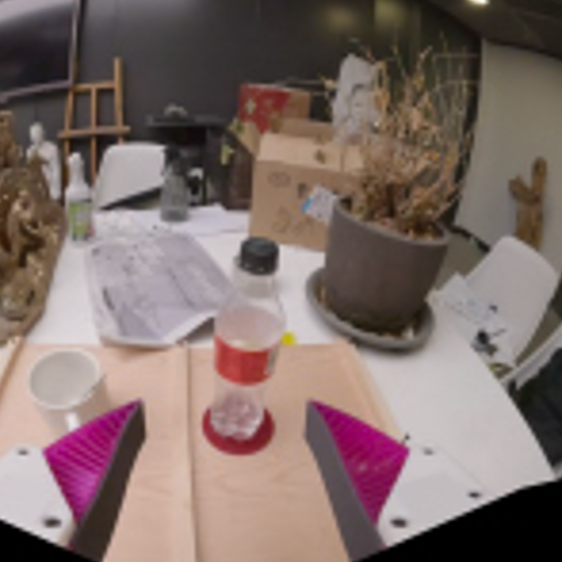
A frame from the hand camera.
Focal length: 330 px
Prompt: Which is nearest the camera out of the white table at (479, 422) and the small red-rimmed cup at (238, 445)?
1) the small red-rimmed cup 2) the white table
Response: 1) the small red-rimmed cup

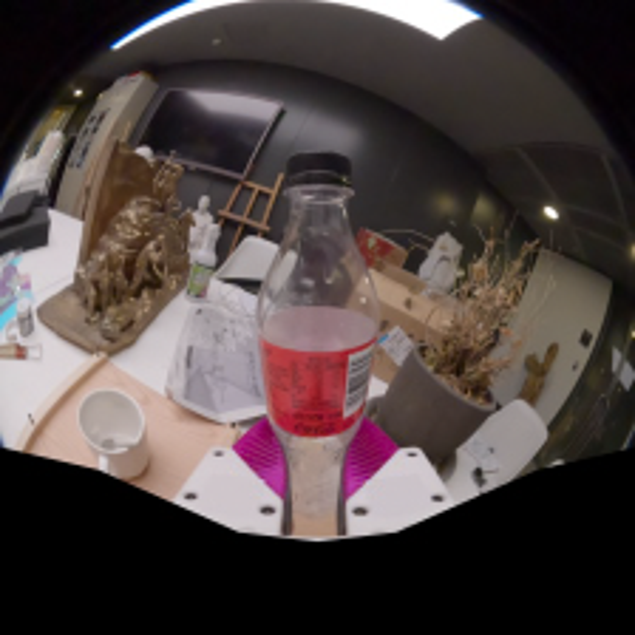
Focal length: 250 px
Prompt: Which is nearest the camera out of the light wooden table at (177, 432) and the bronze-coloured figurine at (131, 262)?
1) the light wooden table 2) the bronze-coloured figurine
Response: 1) the light wooden table

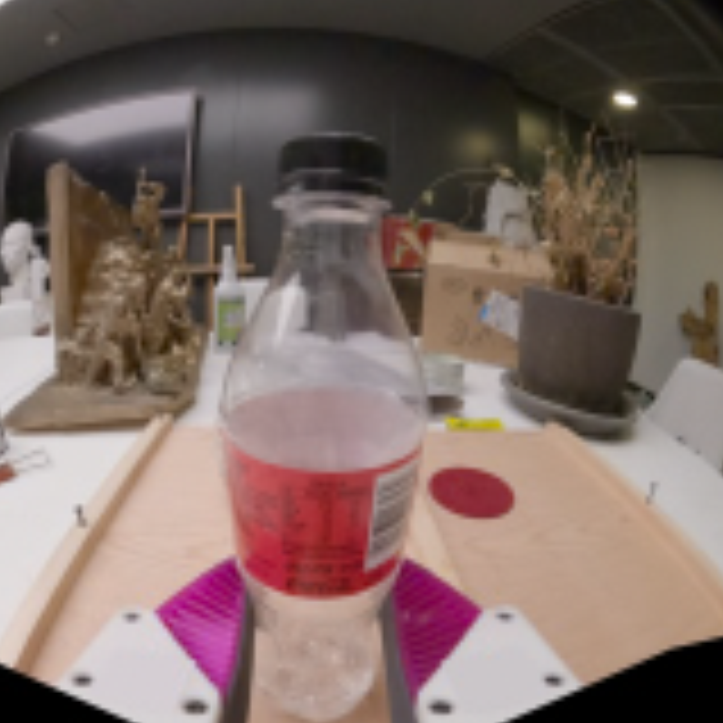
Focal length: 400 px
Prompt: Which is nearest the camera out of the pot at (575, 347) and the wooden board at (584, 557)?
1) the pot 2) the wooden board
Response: 2) the wooden board

